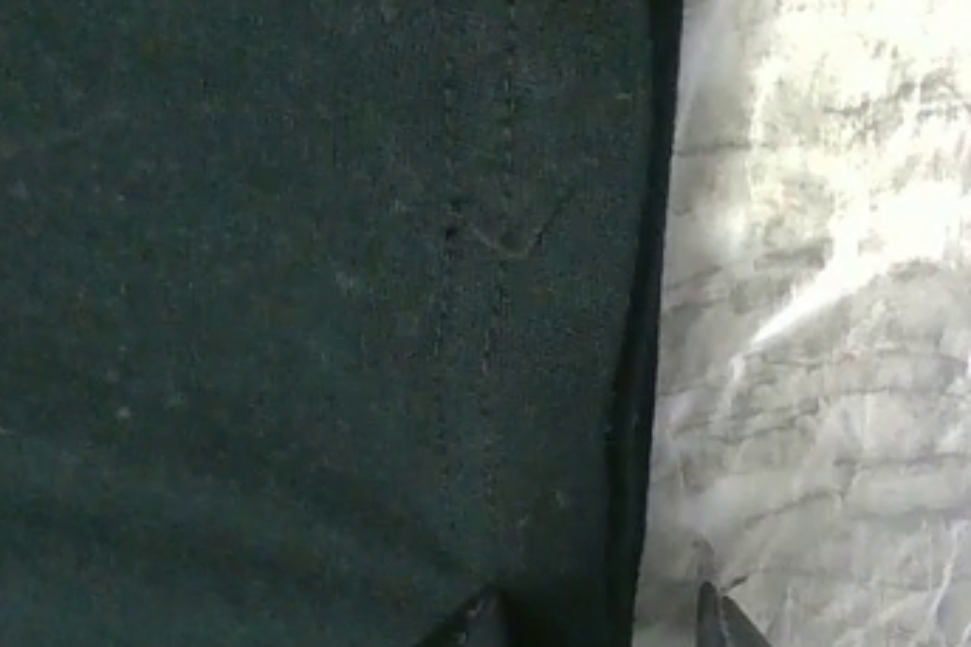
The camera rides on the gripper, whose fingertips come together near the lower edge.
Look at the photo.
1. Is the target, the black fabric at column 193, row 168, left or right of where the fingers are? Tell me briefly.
The black fabric? left.
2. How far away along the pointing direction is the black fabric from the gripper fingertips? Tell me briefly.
23 mm along the approach axis.
